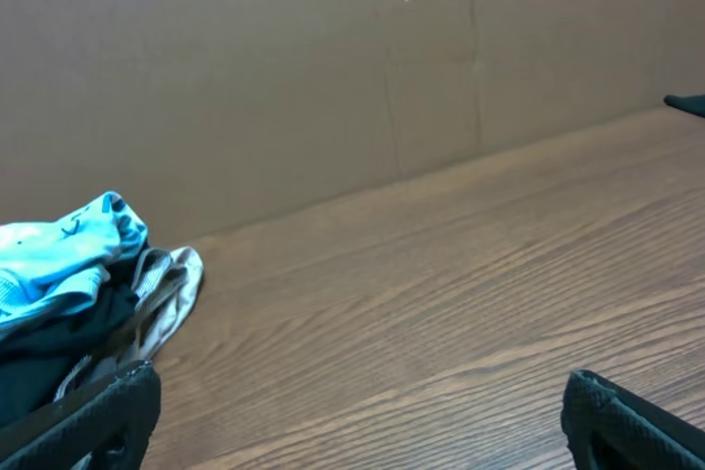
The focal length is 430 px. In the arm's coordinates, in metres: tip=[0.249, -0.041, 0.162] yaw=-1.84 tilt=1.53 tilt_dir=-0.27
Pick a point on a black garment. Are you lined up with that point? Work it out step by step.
Black garment: at (4, 385)
Spot straight below the gripper: below the image
Error right in the image ≈ -0.232 m
Error up in the image ≈ 0.110 m
Image right, in the arm's axes = (cos(yaw), sin(yaw)) = (cos(-1.84), sin(-1.84)) = (-0.266, -0.964)
Image up, in the arm's axes = (-sin(yaw), cos(yaw)) = (0.964, -0.266)
Move = error right · image right + error up · image up = -0.232 · (-0.266, -0.964) + 0.110 · (0.964, -0.266) = (0.168, 0.194) m
New position = tip + move = (0.249, -0.041) + (0.168, 0.194) = (0.417, 0.153) m
Length of the move = √(0.168² + 0.194²) = 0.257 m
Lined up (within 0.02 m)? 0.257 ≥ 0.02, so no
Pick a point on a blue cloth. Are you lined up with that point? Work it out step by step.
Blue cloth: at (25, 269)
Spot straight below the gripper: below the image
Error right in the image ≈ -0.242 m
Error up in the image ≈ 0.175 m
Image right, in the arm's axes = (cos(yaw), sin(yaw)) = (cos(-1.84), sin(-1.84)) = (-0.266, -0.964)
Image up, in the arm's axes = (-sin(yaw), cos(yaw)) = (0.964, -0.266)
Move = error right · image right + error up · image up = -0.242 · (-0.266, -0.964) + 0.175 · (0.964, -0.266) = (0.233, 0.187) m
New position = tip + move = (0.249, -0.041) + (0.233, 0.187) = (0.482, 0.146) m
Length of the move = √(0.233² + 0.187²) = 0.299 m
Lined up (within 0.02 m)? 0.299 ≥ 0.02, so no
